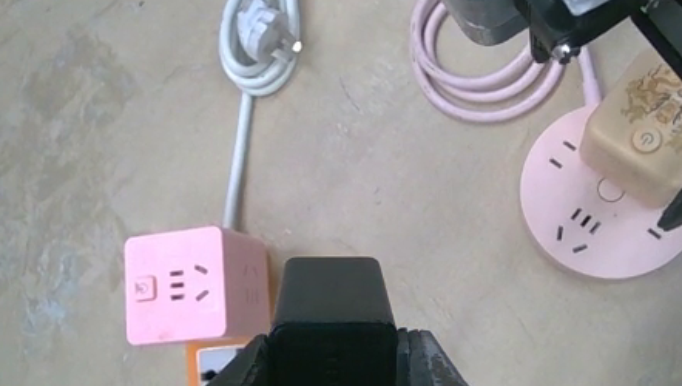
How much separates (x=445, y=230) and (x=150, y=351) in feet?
0.705

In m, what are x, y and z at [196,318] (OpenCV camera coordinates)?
(-0.075, 0.066, 0.348)

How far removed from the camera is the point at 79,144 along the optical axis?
496 millimetres

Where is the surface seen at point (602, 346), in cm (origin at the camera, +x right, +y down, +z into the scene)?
(15.3, 9.0, 37.5)

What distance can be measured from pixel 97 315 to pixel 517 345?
0.286 meters

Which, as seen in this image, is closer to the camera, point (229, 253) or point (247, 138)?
point (229, 253)

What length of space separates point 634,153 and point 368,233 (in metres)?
0.175

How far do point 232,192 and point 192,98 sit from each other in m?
0.079

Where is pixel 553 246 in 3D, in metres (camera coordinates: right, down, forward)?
(0.120, 0.030, 0.367)

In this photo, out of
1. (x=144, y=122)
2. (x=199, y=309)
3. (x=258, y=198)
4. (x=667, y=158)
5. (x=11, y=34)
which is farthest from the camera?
(x=11, y=34)

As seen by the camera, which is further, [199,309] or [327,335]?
[199,309]

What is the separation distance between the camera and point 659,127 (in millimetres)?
306

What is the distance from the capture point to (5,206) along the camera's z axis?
0.504 meters

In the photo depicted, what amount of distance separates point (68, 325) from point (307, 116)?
22.3 cm

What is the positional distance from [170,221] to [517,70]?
0.828 ft

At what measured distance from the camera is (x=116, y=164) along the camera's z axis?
1.589ft

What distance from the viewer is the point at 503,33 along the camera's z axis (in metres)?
0.145

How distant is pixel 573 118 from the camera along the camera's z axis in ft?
1.235

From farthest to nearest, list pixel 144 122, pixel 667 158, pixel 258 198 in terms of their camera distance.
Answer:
pixel 144 122
pixel 258 198
pixel 667 158

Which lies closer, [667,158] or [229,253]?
[667,158]

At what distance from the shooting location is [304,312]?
0.132m

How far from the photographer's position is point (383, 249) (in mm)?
421

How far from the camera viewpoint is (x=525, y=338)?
1.270ft
